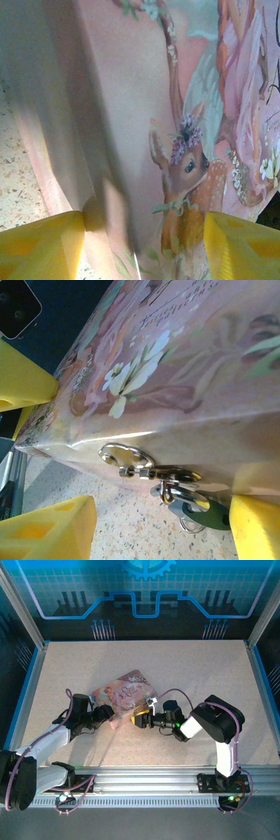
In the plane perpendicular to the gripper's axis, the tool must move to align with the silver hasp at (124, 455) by 1.2 cm left and 3.3 cm up.
